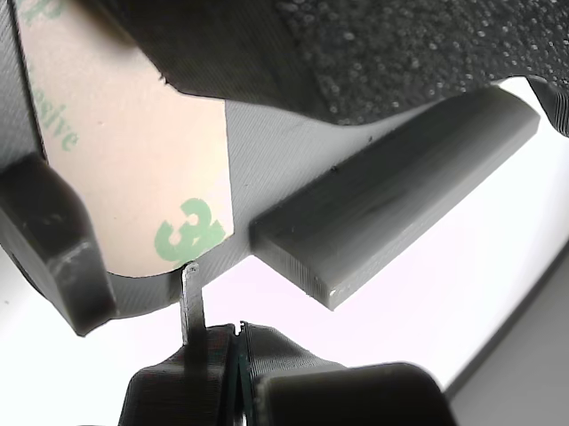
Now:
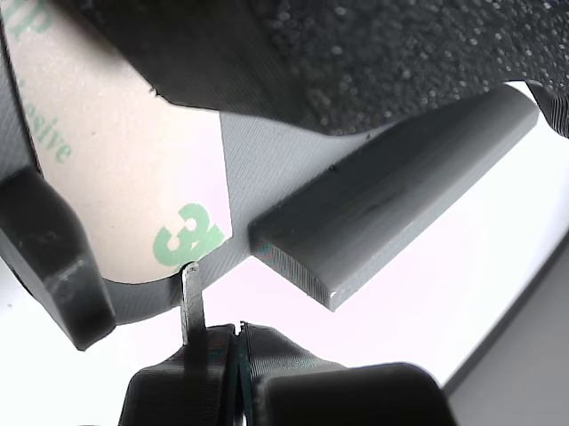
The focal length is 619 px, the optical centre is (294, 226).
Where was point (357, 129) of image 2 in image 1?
[365, 119]
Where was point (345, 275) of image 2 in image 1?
[345, 274]
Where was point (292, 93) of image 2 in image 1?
[303, 79]
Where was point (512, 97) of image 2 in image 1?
[514, 103]
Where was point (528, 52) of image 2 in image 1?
[534, 47]
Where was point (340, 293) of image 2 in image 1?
[340, 292]
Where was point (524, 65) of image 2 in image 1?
[530, 59]
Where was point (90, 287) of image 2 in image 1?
[93, 270]
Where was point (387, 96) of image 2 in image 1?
[395, 86]
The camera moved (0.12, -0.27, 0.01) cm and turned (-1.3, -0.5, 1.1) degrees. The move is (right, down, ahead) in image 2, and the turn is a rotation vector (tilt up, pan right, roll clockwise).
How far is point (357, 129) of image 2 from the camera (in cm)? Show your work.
Match in image 1: (365, 119)
Lens distortion: small
Corrected for the turn = (365, 119) rotated by (1.3, 0.5, -1.1) degrees = (369, 103)
Disparity in y = 103 - 129 = -26 px
Pixels from centre = 103 - 226 = -123 px
Depth = (focal length * move down - pixels from centre * move ahead) / disparity = (619 * (-0.27) - (-123) * 0.01) / (-26) = (-167.13 - (-1.23)) / (-26) = -165.9 / (-26) = 6.4 cm
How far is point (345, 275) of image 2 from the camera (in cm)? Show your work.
Match in image 1: (345, 274)
Lens distortion: small
Corrected for the turn = (345, 274) rotated by (1.3, 0.5, -1.1) degrees = (351, 259)
Disparity in y = 259 - 275 = -16 px
Pixels from centre = 259 - 226 = 33 px
Depth = (focal length * move down - pixels from centre * move ahead) / disparity = (619 * (-0.27) - 33 * 0.01) / (-16) = (-167.13 - 0.33) / (-16) = -167.46 / (-16) = 10.5 cm
